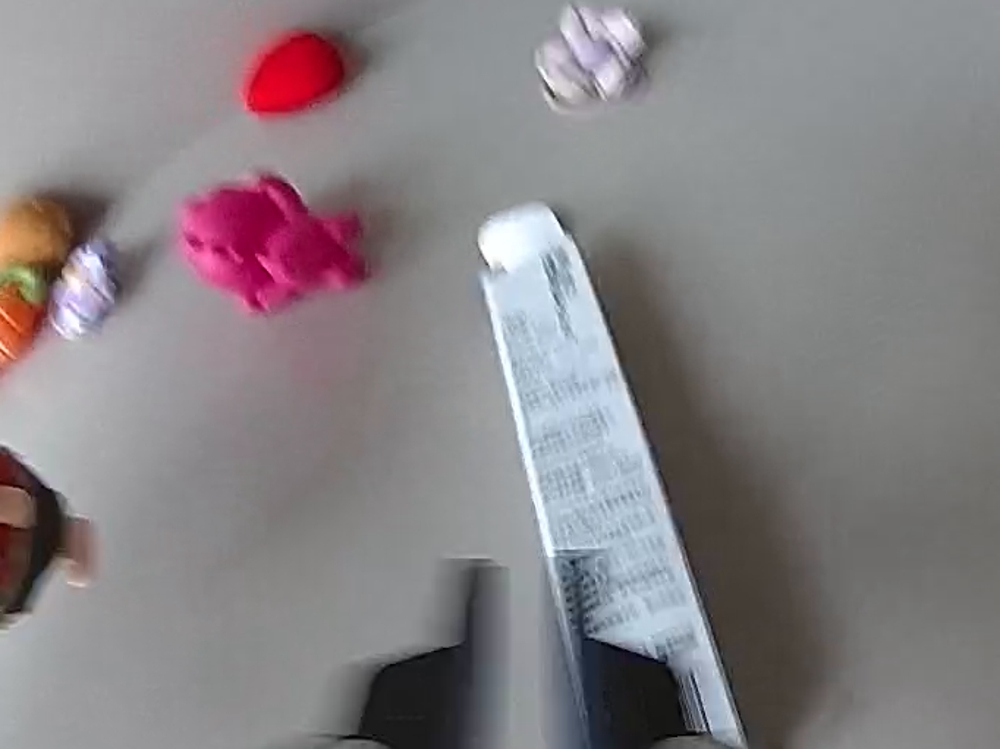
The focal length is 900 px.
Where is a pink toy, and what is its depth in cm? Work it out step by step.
Location: (251, 238)
Endpoints: (256, 180), (287, 305)
Span in pixels = sqrt((287 - 256)**2 + (305 - 180)**2) = 129 px
Actual span ~ 4.3 cm
Distance = focal length * actual span / span in pixels = 900 * 4.3 / 129 = 30.0 cm
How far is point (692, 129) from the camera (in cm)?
28.4
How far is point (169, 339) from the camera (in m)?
0.312
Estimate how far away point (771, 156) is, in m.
0.264
